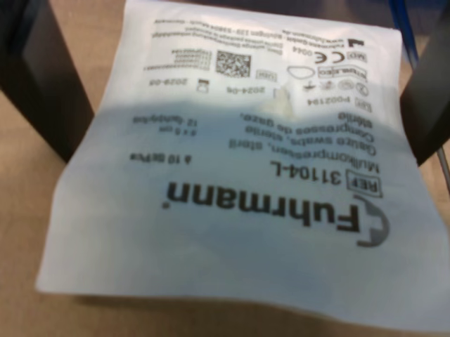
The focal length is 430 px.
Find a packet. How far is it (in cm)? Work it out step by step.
Location: (242, 168)
Endpoints: (82, 144), (421, 179)
Apparent size = sqrt((421 - 82)^2 + (179 - 144)^2) = 341 px
True size: about 7.1 cm
Distance from the camera = focal length * true size / apparent size = 430 * 7.1 / 341 = 9.0 cm
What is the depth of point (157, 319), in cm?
9.3
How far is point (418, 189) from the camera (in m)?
0.092
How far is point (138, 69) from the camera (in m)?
0.098
